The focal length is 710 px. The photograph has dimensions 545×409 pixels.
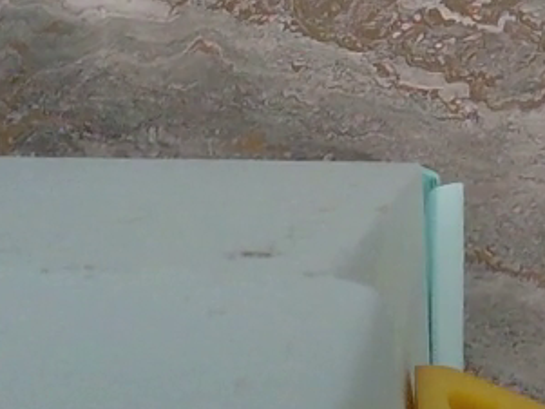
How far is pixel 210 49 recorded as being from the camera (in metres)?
0.226

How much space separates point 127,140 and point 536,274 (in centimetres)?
12.4

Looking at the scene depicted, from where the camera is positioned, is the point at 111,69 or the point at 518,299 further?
the point at 111,69

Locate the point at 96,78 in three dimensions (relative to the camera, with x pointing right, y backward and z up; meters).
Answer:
(-0.054, -0.231, 0.040)

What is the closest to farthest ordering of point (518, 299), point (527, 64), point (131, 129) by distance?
point (518, 299) → point (527, 64) → point (131, 129)

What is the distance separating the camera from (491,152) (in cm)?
19.0

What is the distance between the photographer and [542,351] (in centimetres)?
16.6

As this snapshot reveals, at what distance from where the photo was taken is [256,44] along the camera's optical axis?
22.3 cm

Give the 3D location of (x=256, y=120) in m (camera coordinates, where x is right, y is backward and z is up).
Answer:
(-0.004, -0.212, 0.025)

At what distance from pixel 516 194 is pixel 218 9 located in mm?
114

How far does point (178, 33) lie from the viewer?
0.760 feet

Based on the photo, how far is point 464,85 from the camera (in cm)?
20.1

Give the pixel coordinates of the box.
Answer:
(104,359)

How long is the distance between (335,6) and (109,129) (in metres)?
0.079

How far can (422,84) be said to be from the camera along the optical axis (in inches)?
8.04

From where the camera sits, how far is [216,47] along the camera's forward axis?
22.6cm

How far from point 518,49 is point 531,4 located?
18mm

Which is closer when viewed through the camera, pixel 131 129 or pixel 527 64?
pixel 527 64
